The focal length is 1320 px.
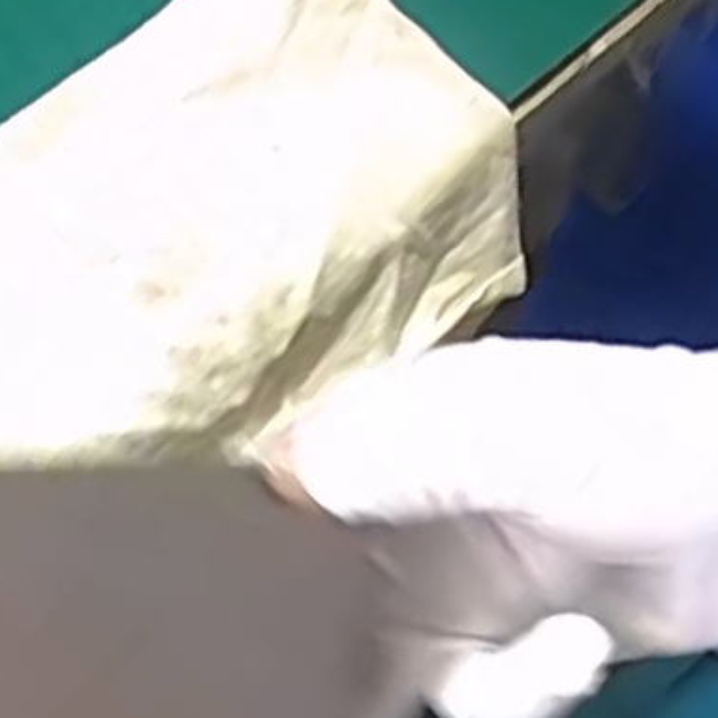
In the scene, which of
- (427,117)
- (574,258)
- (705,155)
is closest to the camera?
(427,117)

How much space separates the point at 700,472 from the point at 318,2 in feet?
0.65

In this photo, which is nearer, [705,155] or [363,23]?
[363,23]

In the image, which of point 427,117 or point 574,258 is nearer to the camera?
point 427,117

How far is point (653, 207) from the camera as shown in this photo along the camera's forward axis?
0.77 m

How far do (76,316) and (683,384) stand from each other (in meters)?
0.17

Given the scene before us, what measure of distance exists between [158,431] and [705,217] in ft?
1.59

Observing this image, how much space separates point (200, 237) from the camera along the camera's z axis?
369 mm

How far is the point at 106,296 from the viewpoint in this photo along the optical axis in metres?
0.36

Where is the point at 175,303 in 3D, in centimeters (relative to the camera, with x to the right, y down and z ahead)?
(-5.0, -1.5, 36.0)

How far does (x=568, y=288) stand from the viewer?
82.9 centimetres

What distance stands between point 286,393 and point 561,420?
13.9 cm

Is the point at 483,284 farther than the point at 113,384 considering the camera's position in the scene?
Yes

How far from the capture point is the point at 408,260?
15.28 inches

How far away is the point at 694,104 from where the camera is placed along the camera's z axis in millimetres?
707

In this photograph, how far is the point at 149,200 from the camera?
14.54 inches

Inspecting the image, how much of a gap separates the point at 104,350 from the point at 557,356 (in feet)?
0.46

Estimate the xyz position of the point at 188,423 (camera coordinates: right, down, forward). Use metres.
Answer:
(-0.046, 0.018, 0.356)

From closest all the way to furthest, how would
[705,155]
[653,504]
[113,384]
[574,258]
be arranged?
[653,504]
[113,384]
[705,155]
[574,258]

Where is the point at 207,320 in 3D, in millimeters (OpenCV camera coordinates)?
(-41, -10, 360)

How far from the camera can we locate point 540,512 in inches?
9.43

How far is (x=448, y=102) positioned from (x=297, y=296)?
0.246ft

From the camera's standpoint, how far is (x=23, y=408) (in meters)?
0.34
